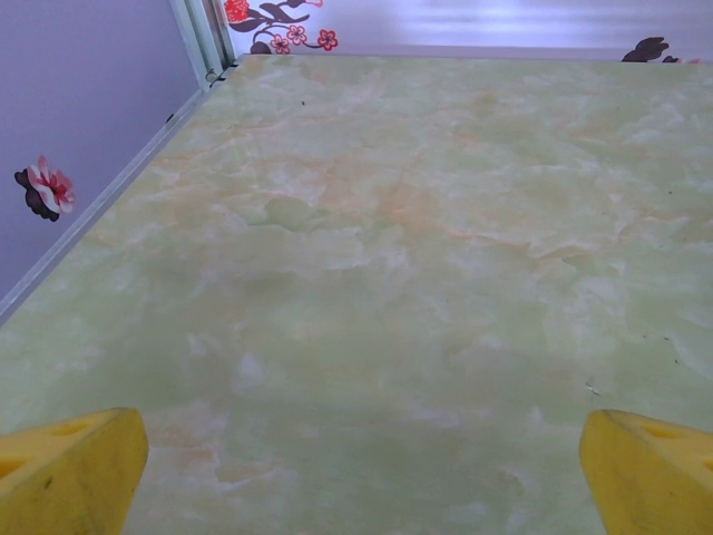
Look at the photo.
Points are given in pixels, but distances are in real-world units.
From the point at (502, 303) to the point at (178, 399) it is 146mm.
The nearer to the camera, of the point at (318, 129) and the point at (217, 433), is the point at (217, 433).
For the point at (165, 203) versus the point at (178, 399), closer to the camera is the point at (178, 399).
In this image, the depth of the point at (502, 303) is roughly 199mm.
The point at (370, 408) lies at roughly 171mm from the camera.
